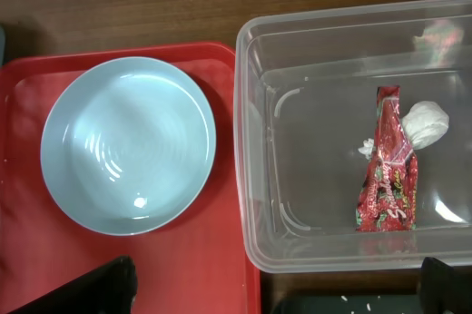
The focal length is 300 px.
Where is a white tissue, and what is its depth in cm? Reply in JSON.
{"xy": [426, 121], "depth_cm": 26.8}
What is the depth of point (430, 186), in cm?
29.3
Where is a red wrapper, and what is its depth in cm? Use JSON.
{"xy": [387, 201], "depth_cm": 27.0}
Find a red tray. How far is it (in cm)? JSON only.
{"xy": [195, 270], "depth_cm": 29.4}
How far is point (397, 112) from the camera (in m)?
0.261
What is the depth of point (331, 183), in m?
0.299
